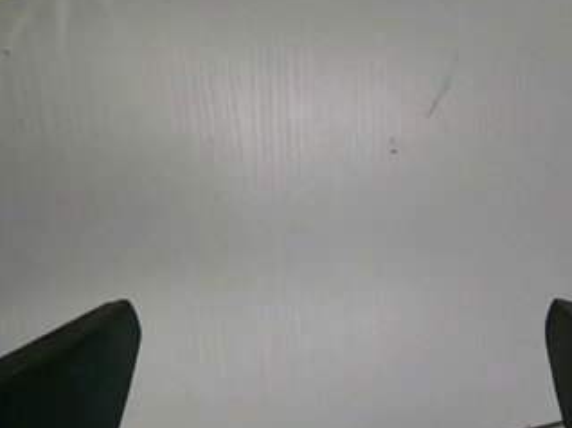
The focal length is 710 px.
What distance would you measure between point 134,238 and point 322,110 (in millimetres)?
126

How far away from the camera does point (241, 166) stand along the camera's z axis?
0.40 m

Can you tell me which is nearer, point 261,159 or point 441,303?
point 261,159

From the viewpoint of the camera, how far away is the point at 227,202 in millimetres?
396

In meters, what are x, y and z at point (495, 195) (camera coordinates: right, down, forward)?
(0.133, -0.012, 0.439)

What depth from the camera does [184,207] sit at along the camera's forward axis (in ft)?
1.28

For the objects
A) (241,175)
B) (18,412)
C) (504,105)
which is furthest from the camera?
(504,105)

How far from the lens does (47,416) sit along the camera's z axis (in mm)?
109

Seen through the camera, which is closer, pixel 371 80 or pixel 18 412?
pixel 18 412

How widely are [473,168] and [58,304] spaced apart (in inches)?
9.98

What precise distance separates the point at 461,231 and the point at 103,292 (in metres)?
0.22

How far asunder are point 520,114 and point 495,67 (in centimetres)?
3.5

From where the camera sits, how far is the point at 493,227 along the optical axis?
17.42 inches

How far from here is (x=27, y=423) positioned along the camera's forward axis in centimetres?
10.3

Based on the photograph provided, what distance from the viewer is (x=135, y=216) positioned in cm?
38.4

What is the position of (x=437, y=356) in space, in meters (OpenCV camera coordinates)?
(0.098, 0.092, 0.448)

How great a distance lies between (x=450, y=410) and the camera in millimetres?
457

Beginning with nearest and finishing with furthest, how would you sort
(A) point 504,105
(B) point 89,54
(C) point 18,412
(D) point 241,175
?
1. (C) point 18,412
2. (B) point 89,54
3. (D) point 241,175
4. (A) point 504,105

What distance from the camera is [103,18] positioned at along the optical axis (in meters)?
0.36

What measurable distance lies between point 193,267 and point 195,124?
0.08 metres

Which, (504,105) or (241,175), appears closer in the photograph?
(241,175)

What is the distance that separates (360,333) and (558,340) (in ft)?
0.97

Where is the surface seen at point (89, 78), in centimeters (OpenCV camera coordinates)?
(-9.9, -6.8, 36.7)
